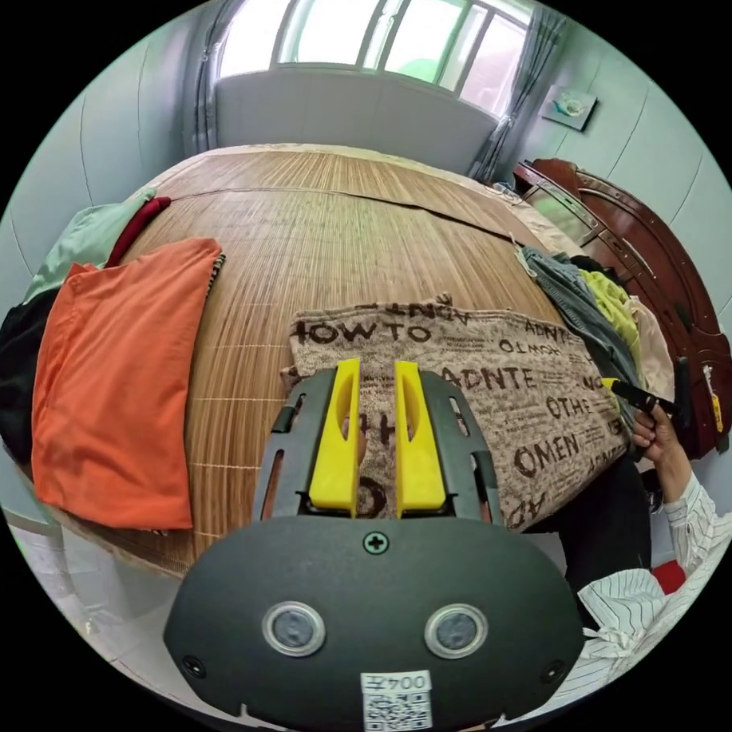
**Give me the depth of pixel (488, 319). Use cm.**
41 cm.

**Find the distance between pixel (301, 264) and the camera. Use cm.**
41 cm.

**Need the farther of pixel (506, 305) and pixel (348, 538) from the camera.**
Pixel (506, 305).

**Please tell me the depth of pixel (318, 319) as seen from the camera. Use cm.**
31 cm.

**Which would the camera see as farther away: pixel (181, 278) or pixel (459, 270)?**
Pixel (459, 270).

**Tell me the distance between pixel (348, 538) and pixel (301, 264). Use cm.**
46 cm.

